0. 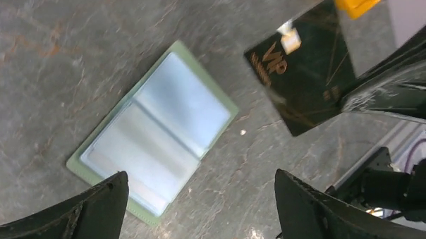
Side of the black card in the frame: right.
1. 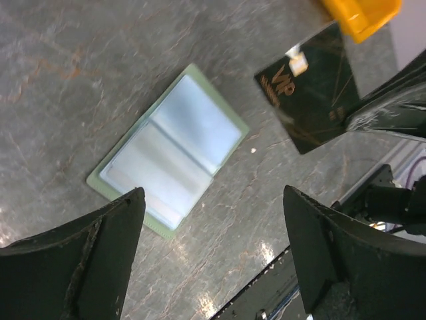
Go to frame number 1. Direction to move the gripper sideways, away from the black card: left.
